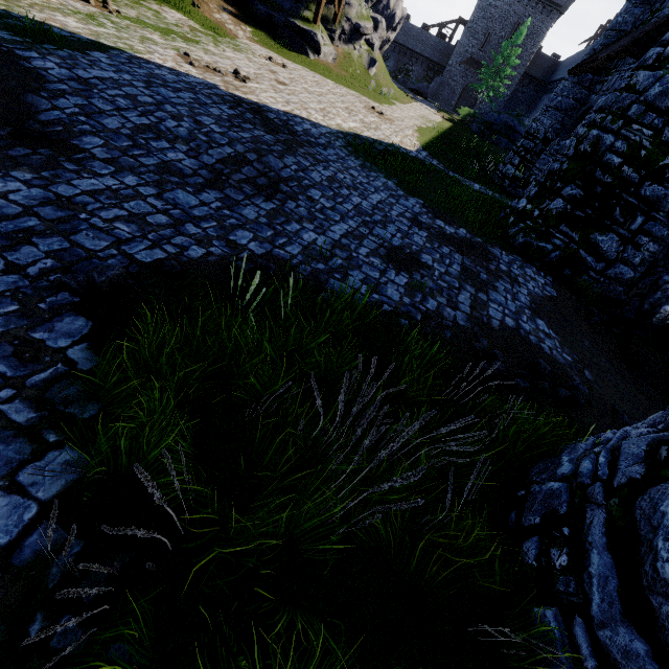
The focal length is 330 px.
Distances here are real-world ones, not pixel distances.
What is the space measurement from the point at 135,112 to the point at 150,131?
0.56m

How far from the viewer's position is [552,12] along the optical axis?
1657 inches

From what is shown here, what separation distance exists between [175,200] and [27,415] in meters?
3.73

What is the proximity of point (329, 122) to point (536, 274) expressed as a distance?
8.38 meters

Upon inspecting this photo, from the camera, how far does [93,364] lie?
2.84m

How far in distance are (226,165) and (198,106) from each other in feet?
7.66

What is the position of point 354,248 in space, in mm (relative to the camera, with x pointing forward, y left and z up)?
(6211, -378, 1601)

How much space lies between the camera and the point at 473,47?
152 feet

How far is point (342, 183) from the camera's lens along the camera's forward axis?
27.1ft

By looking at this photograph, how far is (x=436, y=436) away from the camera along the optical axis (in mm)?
3459

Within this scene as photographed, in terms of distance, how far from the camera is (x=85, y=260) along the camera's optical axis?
3.48 metres

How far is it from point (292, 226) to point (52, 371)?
4209 millimetres

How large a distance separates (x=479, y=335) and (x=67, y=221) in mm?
5916

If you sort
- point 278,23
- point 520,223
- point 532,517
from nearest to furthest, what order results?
point 532,517 < point 520,223 < point 278,23

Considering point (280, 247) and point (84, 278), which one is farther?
point (280, 247)

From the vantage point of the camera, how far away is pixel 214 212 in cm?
527

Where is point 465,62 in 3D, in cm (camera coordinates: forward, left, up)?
(4703, -1845, 3829)

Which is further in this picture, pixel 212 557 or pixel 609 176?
pixel 609 176

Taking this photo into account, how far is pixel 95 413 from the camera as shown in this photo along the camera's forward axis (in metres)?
2.56

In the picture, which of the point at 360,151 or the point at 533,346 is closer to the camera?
the point at 533,346

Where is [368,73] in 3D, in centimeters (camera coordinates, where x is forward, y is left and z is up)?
(2577, -262, 2009)

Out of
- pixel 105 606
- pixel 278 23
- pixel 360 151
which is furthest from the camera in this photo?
pixel 278 23

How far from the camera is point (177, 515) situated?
2.31 m
